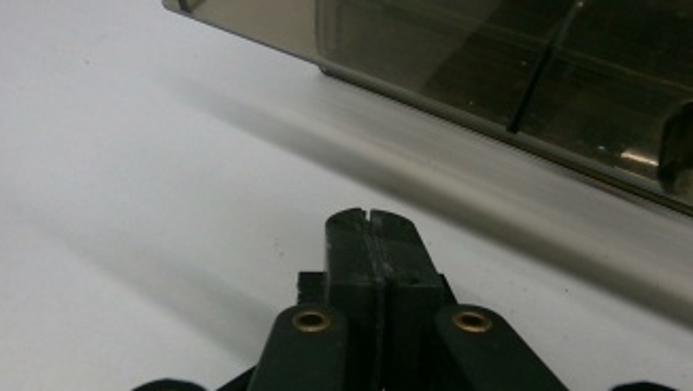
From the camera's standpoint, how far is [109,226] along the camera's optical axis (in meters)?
0.147

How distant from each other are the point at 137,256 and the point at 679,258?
17.1 cm

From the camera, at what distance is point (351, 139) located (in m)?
0.175

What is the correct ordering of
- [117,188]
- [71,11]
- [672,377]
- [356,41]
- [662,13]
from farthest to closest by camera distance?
[71,11] > [117,188] > [672,377] > [356,41] > [662,13]

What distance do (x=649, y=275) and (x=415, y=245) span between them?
0.098 meters

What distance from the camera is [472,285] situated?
0.140 metres

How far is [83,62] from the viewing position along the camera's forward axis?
19.7cm

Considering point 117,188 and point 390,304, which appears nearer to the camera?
point 390,304

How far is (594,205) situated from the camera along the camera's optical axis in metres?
0.161

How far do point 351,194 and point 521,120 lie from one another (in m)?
0.087

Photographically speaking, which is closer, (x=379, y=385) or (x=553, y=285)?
(x=379, y=385)

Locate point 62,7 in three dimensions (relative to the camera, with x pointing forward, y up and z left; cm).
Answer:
(22.2, 9.1, 13.8)

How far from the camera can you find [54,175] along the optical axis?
159 mm

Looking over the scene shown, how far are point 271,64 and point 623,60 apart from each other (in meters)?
0.158

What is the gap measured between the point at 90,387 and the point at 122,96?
11.6 centimetres

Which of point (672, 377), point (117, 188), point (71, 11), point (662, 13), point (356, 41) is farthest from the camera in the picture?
point (71, 11)

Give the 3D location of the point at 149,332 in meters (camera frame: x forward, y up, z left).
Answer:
(0.126, -0.039, 0.056)

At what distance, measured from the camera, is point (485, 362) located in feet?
0.198

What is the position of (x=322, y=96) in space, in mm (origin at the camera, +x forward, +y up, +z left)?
(190, 40, 10)

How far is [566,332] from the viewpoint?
132 mm

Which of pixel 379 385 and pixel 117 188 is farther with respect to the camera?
pixel 117 188

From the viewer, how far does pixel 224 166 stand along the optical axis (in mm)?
164

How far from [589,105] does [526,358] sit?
0.038m
